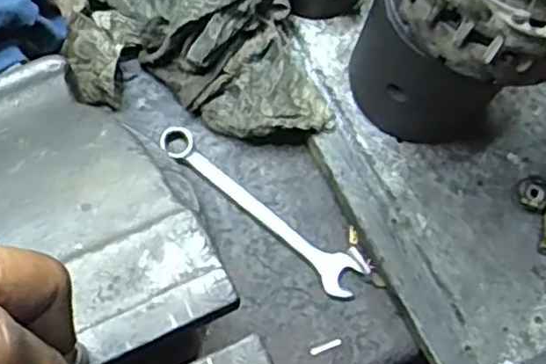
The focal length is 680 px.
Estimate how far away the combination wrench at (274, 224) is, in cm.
56.2
